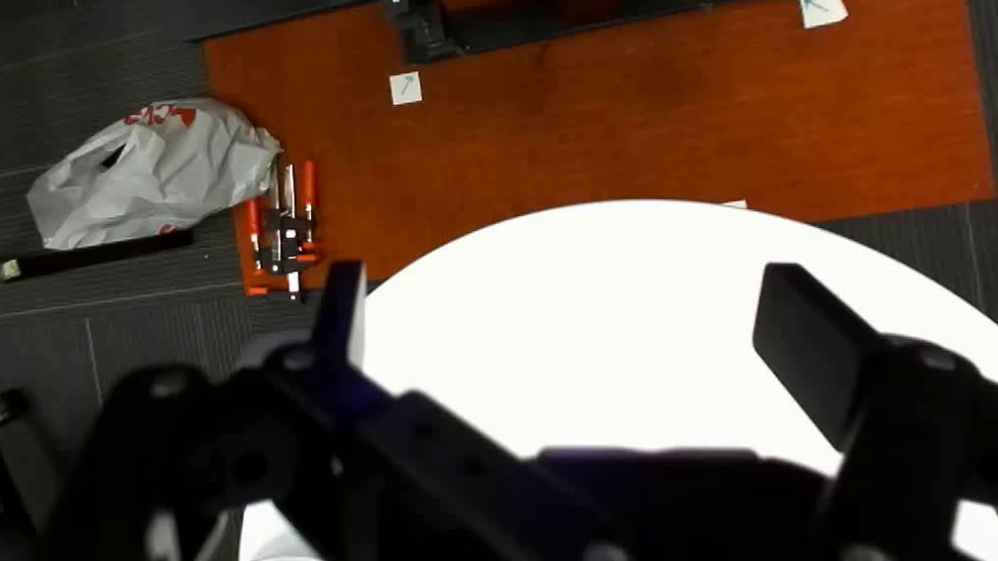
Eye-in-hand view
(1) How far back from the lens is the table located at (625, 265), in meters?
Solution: 0.485 m.
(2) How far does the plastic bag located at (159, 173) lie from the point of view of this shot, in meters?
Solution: 1.158 m.
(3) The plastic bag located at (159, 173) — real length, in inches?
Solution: 15.7 in.
